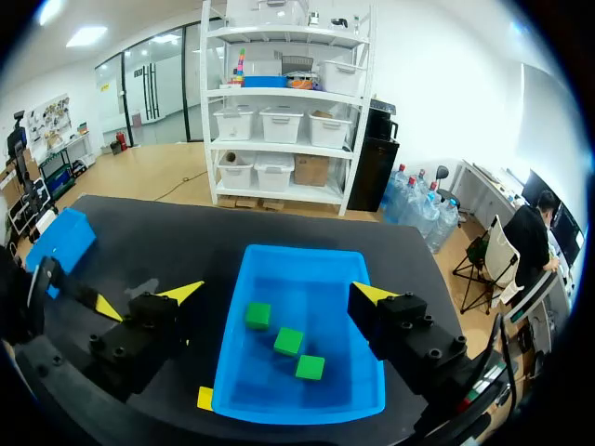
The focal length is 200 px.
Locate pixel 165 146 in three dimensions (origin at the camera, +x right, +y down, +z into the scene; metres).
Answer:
(-2.143, -1.265, 2.894)

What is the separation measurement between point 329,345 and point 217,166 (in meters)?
1.658

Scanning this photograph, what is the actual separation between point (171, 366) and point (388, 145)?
168.6 cm

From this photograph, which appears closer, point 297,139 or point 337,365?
point 337,365

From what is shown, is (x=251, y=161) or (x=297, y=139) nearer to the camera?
(x=297, y=139)

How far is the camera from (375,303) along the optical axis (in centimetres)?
7.9

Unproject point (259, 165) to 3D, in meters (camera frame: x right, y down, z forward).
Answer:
(-0.198, -0.393, 1.475)

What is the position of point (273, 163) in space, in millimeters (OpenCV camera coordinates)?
(-92, -423, 1510)

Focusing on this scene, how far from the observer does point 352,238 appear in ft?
1.321

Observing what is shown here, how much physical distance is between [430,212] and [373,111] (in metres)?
0.924

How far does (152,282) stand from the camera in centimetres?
27.8

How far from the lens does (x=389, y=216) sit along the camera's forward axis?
1586mm

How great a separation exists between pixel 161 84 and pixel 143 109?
2.067 ft

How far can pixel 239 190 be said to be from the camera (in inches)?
63.11

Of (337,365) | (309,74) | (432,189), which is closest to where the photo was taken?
(337,365)

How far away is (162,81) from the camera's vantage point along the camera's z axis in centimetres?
227.4

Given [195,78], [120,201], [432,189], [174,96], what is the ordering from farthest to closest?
[174,96] → [195,78] → [432,189] → [120,201]

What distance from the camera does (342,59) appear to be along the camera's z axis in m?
1.220

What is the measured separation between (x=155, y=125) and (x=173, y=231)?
3.727 m

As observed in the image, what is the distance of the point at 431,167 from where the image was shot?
160.9cm

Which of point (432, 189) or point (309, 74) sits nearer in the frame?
point (309, 74)

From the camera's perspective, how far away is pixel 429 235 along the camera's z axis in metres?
1.260

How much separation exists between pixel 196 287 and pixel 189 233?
321 millimetres
